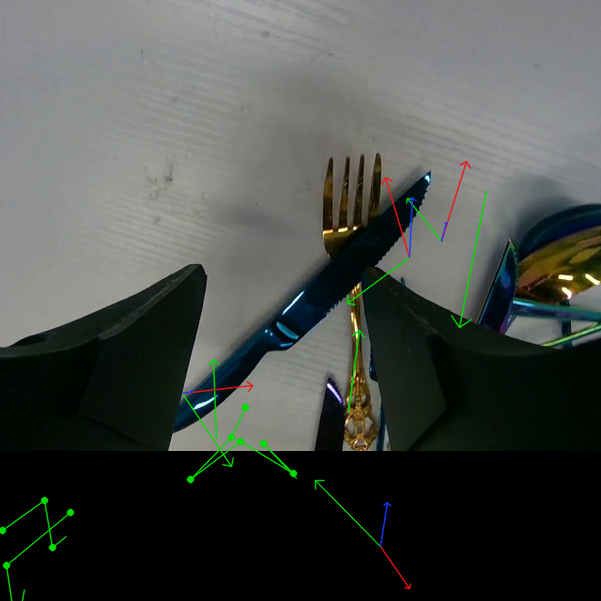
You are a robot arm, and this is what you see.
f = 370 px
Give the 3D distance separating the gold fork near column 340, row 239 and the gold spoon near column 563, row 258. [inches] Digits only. 3.9
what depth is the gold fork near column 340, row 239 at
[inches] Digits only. 7.0
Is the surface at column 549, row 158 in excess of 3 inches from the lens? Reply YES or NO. YES.
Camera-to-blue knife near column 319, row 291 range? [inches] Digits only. 7.3
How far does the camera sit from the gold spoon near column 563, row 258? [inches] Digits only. 6.3
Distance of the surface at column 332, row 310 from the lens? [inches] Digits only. 7.7
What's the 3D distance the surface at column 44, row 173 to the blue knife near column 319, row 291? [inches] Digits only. 5.5
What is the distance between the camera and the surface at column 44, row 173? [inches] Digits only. 6.4
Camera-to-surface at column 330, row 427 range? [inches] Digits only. 9.1
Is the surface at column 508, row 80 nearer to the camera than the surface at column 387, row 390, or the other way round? surface at column 387, row 390
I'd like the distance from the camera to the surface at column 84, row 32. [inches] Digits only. 5.5
